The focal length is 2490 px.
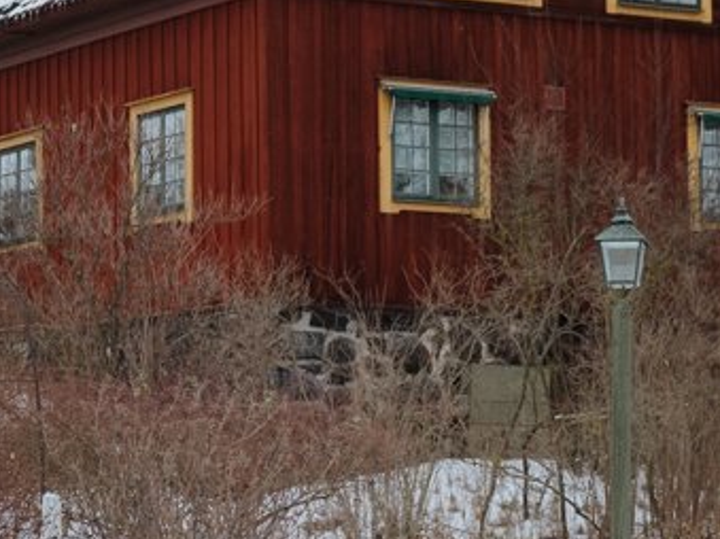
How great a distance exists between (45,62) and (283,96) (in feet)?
13.9

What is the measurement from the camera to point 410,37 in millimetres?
24550

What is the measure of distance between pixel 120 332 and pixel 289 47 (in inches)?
153

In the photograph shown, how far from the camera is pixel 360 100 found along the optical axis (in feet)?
79.1

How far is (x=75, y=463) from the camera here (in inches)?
634

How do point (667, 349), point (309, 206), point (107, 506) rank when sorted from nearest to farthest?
1. point (107, 506)
2. point (667, 349)
3. point (309, 206)

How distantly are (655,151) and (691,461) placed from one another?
7769mm

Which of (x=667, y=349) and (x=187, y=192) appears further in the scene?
(x=187, y=192)

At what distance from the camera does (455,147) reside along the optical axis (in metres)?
24.7

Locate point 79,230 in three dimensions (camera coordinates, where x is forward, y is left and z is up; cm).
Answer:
(2219, 250, 35)

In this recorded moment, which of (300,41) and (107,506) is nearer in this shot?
(107,506)

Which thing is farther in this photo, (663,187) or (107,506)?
(663,187)

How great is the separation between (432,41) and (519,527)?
6.46 metres

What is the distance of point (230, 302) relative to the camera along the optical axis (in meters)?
21.1

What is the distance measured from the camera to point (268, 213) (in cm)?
2325

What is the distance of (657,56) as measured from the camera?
85.6 feet

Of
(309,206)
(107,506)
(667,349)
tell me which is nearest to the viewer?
(107,506)

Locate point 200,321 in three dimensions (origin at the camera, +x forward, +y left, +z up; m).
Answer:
(20.74, 1.32, -0.43)

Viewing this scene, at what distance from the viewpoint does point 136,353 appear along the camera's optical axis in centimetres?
2063

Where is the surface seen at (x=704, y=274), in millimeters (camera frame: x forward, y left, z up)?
(23034, -3112, -40)

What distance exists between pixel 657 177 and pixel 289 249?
3.74 meters

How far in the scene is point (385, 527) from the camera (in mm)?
17088

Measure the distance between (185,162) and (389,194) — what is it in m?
2.02
